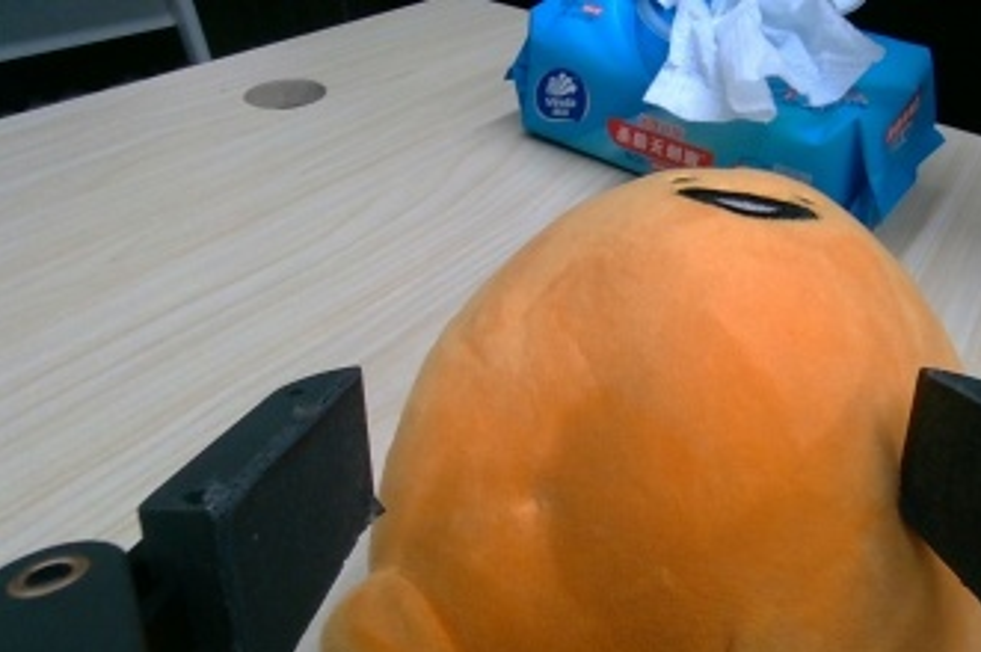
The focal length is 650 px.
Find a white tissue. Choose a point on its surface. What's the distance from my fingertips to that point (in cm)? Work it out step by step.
Where the fingertips would meet: pixel (632, 398), depth ≈ 11.4 cm
White tissue: pixel (742, 40), depth ≈ 28.2 cm
Ahead = object depth - fingertip depth = 28.2 - 11.4 = 16.8 cm
Right of the fingertips ≈ 6.3 cm
Down from the fingertips ≈ -14.7 cm
Straight-line distance = sqrt(ahead^2 + right^2 + down^2) = sqrt(16.8^2 + 6.3^2 + (-14.7)^2) = 23.2 cm
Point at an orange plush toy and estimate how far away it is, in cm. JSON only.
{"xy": [650, 552], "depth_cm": 8.0}
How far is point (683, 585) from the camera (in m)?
0.080
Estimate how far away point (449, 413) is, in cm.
9.2
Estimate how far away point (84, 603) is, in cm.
5.3
